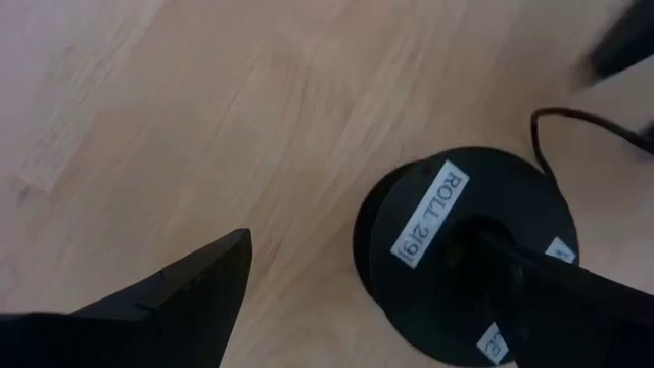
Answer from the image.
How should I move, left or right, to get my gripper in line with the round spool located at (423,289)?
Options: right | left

right

